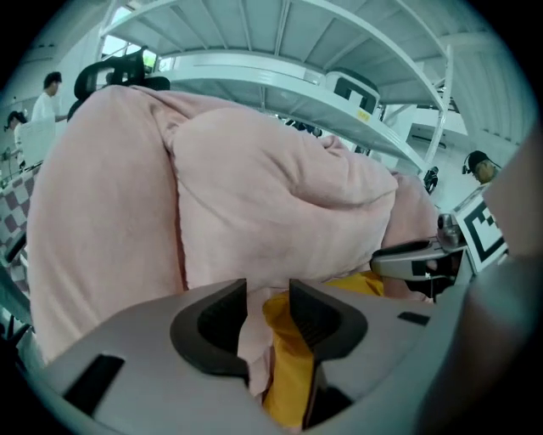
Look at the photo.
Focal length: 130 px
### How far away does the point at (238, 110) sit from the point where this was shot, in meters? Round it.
~0.10 m.

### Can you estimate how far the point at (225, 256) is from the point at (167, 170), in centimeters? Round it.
~10 cm.

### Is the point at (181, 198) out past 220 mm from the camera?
Nope.

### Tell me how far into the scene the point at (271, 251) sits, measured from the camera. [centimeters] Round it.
~13 cm.

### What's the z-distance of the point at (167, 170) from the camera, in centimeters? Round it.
~9 cm.

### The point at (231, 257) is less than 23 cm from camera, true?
Yep.

